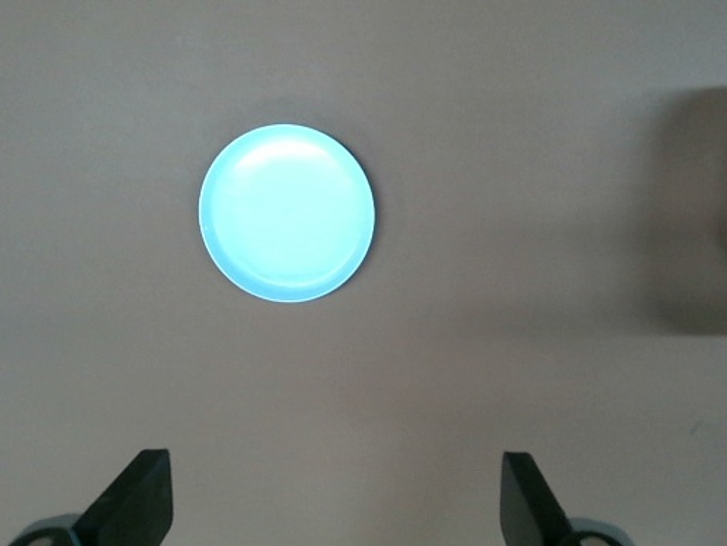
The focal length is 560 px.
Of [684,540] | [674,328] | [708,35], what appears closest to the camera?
[708,35]

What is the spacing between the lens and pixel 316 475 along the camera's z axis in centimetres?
65.8

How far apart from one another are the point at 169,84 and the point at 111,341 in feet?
0.96

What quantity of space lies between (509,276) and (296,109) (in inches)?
11.23

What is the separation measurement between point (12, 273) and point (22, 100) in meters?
0.19

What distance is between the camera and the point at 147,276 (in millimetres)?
624

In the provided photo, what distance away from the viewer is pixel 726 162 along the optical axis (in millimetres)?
560

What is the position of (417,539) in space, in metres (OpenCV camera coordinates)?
(0.065, 0.318, 0.666)

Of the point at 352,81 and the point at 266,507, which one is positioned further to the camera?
the point at 266,507

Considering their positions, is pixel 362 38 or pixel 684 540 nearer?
pixel 362 38

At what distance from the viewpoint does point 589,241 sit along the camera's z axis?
1.918 ft

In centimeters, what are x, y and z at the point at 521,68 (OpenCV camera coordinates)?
(15.8, -20.5, 55.6)

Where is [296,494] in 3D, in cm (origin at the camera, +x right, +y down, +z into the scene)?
(-8.0, 26.3, 66.4)

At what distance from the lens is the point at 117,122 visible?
1.946 ft

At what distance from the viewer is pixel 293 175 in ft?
1.92

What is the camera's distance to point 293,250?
600mm

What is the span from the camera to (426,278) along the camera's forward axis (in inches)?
23.76

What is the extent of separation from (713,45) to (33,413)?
0.84 meters

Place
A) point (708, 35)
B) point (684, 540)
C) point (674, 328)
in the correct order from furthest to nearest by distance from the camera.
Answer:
1. point (684, 540)
2. point (674, 328)
3. point (708, 35)

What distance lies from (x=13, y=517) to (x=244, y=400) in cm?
34.1

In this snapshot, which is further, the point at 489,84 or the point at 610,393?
the point at 610,393

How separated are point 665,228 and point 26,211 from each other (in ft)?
2.26

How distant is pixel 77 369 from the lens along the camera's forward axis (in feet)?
2.14
